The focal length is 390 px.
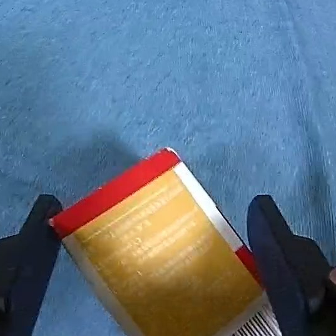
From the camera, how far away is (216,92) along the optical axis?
0.191 metres

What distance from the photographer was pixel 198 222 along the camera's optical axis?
0.115 m

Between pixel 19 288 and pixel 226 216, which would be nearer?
pixel 19 288

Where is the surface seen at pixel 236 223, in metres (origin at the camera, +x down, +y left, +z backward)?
(0.025, -0.030, -0.167)

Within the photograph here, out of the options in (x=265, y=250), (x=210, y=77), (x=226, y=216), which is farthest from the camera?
(x=210, y=77)

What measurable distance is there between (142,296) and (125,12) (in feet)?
0.520

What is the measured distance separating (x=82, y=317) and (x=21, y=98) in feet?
0.346

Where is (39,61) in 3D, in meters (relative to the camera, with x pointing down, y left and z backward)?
(-0.054, 0.066, -0.184)

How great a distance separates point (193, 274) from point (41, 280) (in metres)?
0.043

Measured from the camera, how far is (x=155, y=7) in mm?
207

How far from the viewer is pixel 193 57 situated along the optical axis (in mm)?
197

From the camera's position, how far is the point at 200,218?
11.6cm

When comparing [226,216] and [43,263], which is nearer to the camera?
[43,263]

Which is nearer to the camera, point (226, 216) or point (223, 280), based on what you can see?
point (223, 280)

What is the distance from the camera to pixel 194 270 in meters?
0.111

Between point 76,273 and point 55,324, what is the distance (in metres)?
0.024

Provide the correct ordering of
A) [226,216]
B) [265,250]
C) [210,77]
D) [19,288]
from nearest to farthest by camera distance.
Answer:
[19,288] < [265,250] < [226,216] < [210,77]

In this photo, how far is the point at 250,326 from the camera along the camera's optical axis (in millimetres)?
109

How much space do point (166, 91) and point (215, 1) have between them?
0.244 ft

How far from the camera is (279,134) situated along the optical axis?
18.7 centimetres

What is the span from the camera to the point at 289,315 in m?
0.086

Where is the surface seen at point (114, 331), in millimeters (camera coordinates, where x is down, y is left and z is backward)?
(67, 21, -145)

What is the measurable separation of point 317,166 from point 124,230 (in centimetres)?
11.4
